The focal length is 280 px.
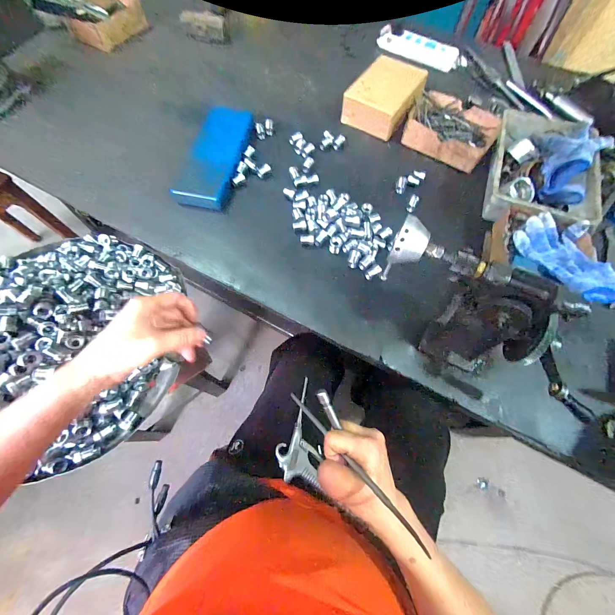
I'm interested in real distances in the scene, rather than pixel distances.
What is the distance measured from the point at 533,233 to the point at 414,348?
0.934 ft

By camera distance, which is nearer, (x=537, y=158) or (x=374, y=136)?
(x=537, y=158)

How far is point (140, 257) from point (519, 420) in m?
0.65

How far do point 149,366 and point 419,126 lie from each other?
668 mm

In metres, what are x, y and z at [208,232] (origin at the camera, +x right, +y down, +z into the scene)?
(-0.181, -0.137, 0.515)

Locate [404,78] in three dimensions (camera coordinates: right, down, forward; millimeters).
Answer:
(204, -481, 595)

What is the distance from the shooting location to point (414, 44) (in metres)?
0.73

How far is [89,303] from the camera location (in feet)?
1.45

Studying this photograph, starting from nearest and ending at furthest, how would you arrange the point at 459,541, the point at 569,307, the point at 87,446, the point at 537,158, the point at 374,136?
the point at 569,307 → the point at 87,446 → the point at 537,158 → the point at 374,136 → the point at 459,541

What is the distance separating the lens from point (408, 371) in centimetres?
44.9

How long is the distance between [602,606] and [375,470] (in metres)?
1.18

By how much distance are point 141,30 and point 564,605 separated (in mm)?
1966

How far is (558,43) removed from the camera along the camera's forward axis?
1439 millimetres

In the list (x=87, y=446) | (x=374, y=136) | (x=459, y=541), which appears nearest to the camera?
(x=87, y=446)

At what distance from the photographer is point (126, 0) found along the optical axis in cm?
72.4

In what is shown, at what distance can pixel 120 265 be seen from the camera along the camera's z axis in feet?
1.59

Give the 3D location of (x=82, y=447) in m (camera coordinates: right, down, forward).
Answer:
(-0.301, 0.188, 0.378)

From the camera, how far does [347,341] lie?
50.5 centimetres

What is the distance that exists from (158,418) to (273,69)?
3.264 ft

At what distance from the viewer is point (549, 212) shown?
1.511 feet

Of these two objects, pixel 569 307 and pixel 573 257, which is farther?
pixel 573 257

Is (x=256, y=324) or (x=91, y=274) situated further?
(x=256, y=324)

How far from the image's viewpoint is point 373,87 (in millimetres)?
592
